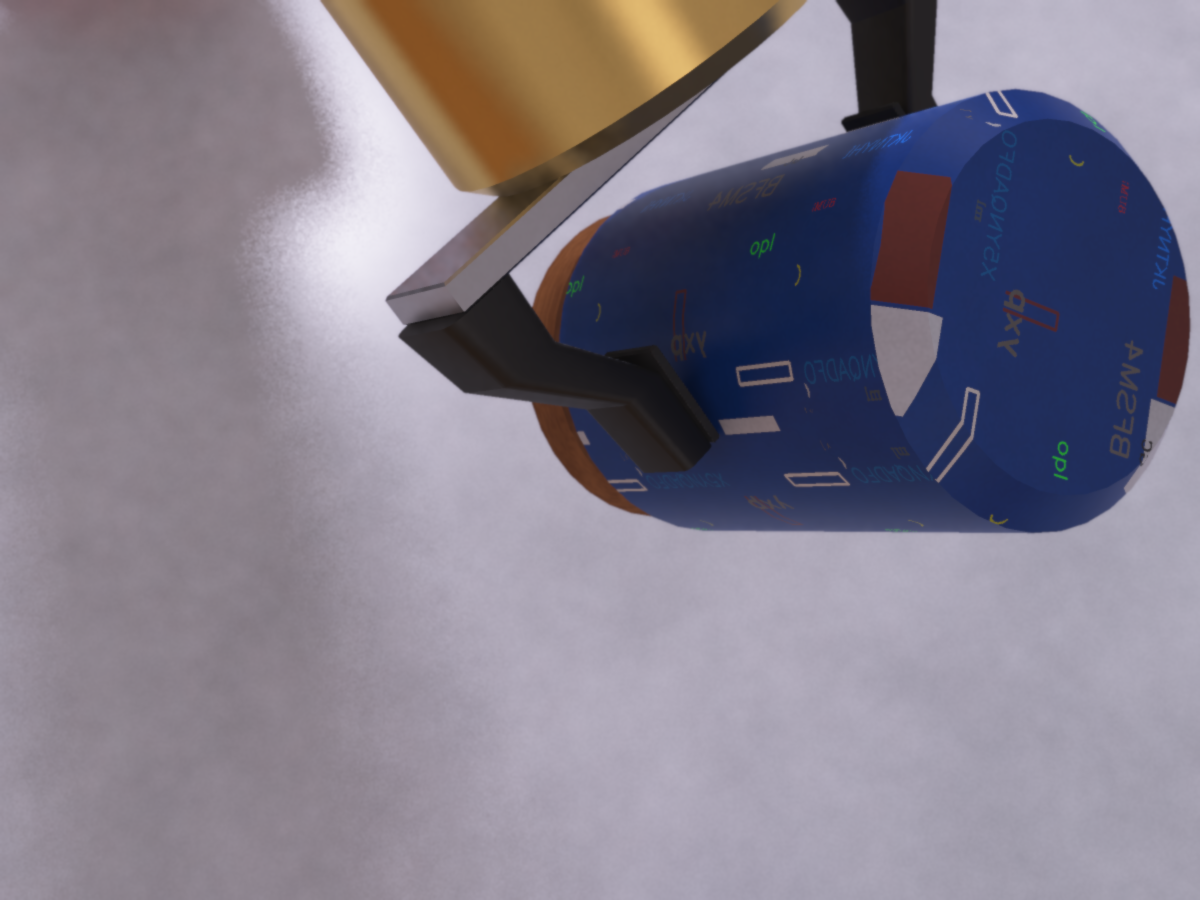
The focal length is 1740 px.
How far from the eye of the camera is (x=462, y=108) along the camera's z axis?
277 millimetres

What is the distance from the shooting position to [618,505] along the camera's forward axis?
362 mm

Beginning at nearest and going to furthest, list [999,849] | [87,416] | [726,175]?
[726,175] < [999,849] < [87,416]

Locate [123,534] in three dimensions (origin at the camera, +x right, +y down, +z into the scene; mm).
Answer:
(-144, 26, 524)

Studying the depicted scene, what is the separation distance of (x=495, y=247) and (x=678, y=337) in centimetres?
4.4

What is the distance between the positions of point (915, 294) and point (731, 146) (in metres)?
0.350

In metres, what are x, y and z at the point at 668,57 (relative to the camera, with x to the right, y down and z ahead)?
(0.010, -0.060, 0.265)

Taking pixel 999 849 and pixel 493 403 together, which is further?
pixel 493 403

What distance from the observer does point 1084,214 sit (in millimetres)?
279

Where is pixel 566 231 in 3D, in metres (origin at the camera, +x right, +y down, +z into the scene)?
(-0.011, -0.073, 0.582)

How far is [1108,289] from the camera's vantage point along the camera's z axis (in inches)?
11.09

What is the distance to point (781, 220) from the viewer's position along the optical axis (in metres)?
0.286

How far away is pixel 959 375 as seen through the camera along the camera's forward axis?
263 millimetres

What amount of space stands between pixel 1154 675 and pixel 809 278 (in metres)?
0.275

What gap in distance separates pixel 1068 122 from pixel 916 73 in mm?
56

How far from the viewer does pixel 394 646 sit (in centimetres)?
50.5

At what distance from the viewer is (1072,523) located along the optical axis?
282 millimetres

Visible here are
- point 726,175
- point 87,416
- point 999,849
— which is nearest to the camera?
point 726,175

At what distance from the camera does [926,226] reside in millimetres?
262

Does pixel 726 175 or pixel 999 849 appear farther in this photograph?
pixel 999 849

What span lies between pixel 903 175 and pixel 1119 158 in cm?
4.3

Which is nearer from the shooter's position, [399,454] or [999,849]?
[999,849]

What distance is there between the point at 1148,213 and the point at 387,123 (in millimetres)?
367
